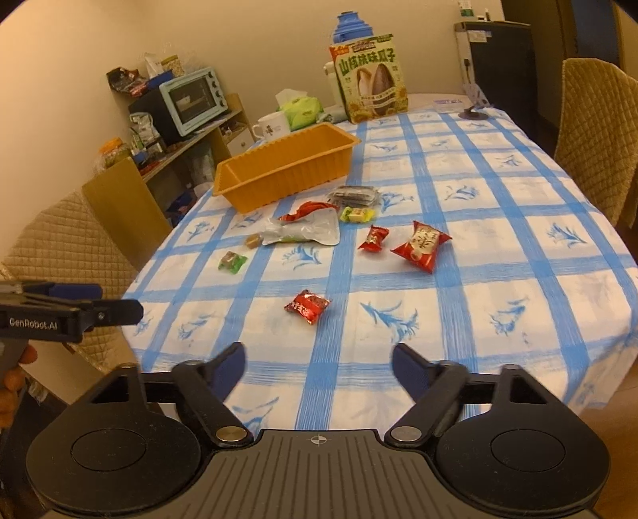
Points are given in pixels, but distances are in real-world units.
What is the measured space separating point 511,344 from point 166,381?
0.853 feet

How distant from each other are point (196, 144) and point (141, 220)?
1.897 ft

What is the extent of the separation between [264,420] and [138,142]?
1.47 metres

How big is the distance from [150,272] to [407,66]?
1.42 metres

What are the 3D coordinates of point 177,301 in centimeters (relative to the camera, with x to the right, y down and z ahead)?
(-20.1, 3.6, 39.5)

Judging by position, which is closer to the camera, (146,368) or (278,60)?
(146,368)

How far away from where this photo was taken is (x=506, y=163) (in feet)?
1.41

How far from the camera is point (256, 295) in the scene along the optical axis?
35.6 cm

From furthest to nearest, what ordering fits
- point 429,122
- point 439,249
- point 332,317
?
point 429,122, point 439,249, point 332,317

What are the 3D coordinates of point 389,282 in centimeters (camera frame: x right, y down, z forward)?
(7.7, 0.6, 31.4)

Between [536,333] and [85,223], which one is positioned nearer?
[536,333]

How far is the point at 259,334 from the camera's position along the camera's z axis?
310 millimetres

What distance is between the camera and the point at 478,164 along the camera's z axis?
44.8 cm

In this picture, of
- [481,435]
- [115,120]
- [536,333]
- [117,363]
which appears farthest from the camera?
[115,120]

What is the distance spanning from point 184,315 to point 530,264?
43.0 cm

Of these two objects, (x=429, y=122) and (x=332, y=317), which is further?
(x=429, y=122)

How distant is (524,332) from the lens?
221 mm

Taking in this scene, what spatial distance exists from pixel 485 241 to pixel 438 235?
6.8 centimetres

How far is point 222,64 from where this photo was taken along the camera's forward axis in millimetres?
1289

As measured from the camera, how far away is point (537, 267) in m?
0.26

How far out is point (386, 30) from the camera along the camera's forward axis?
1.03 metres

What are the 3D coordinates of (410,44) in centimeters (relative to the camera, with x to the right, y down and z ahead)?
(44.4, -110.7, 105.6)

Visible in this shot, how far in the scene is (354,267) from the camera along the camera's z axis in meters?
0.34
